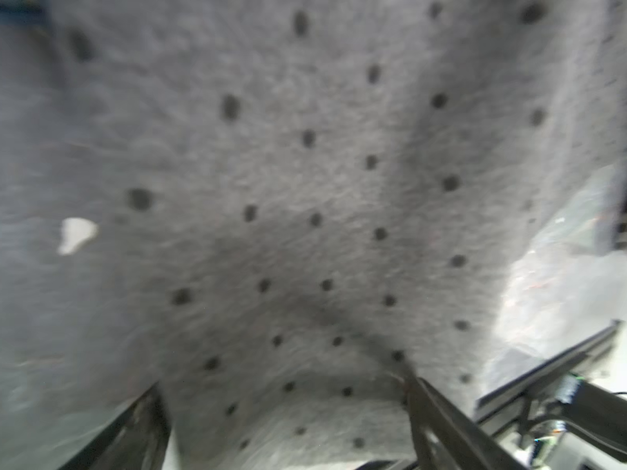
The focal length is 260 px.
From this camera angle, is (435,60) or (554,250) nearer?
(435,60)

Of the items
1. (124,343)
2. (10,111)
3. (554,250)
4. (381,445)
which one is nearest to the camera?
(10,111)

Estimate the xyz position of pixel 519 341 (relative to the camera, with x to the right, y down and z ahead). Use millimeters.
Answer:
(203, 99, 283)

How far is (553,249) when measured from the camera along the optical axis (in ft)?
0.931

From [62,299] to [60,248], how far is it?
1.4 cm

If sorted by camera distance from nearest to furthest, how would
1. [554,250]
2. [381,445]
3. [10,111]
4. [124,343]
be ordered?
[10,111] < [124,343] < [381,445] < [554,250]

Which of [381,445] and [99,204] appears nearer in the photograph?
[99,204]

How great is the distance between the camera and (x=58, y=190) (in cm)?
6.3

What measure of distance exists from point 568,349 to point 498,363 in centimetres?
21.9

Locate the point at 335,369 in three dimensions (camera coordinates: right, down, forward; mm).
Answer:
(8, 49, 103)

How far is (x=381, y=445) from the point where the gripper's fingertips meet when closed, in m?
0.050

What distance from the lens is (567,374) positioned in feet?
1.223

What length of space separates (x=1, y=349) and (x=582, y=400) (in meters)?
0.546

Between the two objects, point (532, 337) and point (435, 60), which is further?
point (532, 337)

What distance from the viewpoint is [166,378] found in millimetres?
79

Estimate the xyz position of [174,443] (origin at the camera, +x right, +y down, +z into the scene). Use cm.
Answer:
(-4.8, 6.6, 8.5)

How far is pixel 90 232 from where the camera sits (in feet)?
0.223

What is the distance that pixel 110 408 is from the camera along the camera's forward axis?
80 millimetres

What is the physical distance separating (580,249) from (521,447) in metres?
0.220

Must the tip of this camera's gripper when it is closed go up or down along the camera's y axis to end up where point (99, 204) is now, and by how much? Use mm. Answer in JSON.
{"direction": "up", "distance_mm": 59}

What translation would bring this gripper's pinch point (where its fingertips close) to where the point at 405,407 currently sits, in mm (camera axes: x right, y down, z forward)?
(46, 14, 14)

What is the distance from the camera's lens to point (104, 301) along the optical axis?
73mm

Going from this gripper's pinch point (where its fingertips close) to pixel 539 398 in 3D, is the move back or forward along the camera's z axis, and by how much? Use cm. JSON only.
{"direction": "forward", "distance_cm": 22.9}

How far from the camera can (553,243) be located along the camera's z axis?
279 mm

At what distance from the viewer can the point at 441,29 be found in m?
0.069

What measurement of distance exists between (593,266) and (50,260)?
533mm
